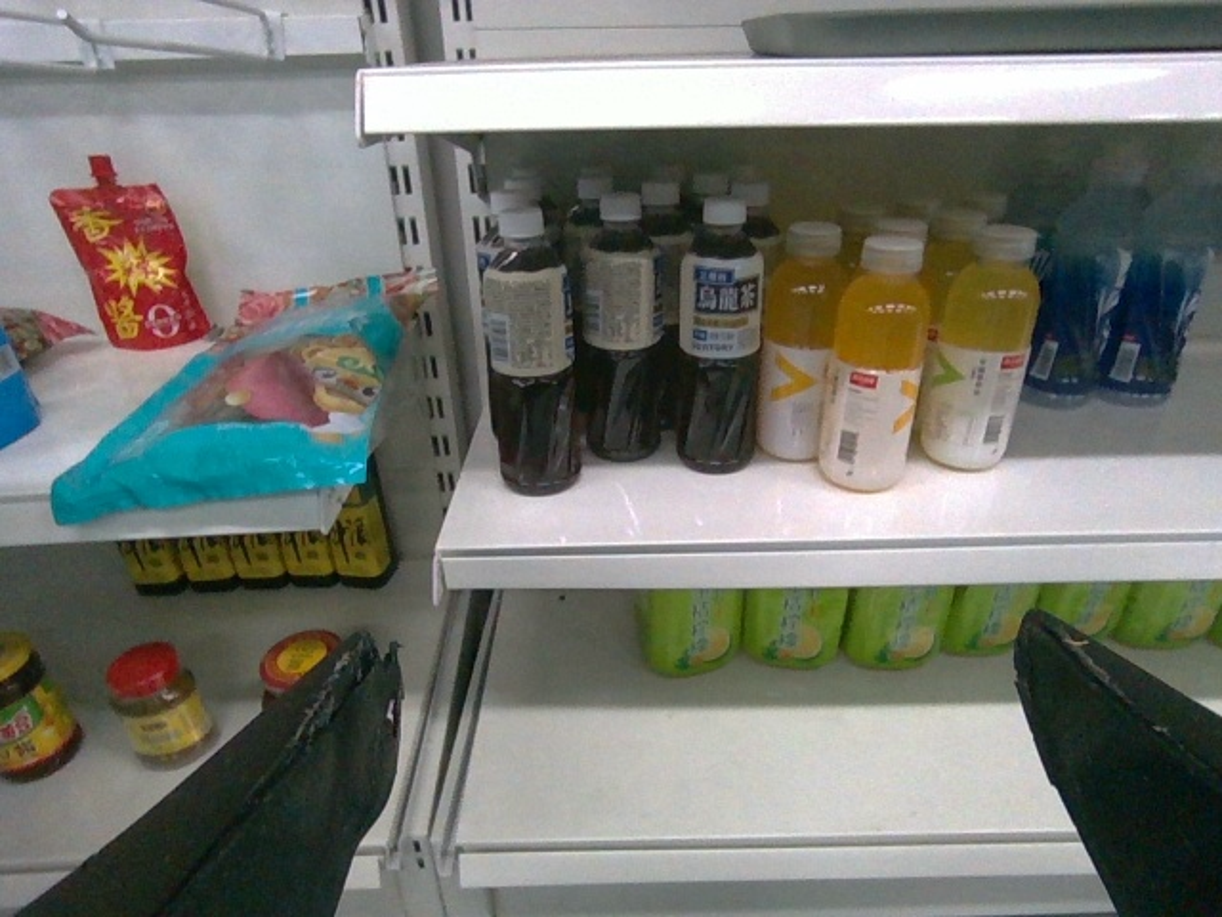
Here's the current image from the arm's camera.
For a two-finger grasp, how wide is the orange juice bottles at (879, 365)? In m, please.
0.064m
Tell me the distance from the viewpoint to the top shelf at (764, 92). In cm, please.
39.4cm
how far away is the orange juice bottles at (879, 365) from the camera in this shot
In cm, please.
54.4cm
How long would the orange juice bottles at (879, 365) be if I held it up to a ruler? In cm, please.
18.8cm
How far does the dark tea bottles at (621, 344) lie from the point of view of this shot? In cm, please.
59.8cm
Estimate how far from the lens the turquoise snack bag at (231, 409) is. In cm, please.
52.6cm
